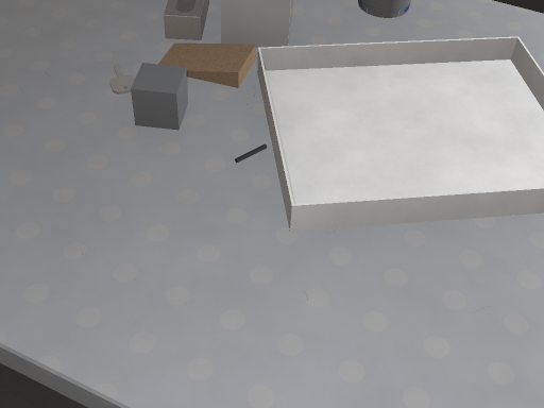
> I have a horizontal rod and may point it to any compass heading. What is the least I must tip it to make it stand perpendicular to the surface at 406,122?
90 degrees
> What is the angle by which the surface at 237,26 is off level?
90 degrees
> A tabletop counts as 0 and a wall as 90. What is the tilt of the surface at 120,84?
1 degree
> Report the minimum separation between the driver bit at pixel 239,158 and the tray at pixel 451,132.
5 mm
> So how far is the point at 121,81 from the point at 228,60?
111 mm
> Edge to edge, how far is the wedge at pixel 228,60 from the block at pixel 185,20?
8 mm
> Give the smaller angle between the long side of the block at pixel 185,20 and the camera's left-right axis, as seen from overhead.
87 degrees
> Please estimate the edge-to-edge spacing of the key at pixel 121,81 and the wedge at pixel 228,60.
25 mm
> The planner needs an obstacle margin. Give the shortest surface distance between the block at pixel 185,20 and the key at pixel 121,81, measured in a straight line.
70 mm
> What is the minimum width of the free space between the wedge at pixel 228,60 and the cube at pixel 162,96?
41 mm
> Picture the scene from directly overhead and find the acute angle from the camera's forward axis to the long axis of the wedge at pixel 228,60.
75 degrees
